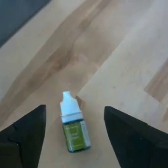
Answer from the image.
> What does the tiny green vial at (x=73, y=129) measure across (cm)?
1.7
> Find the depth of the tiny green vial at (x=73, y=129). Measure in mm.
117
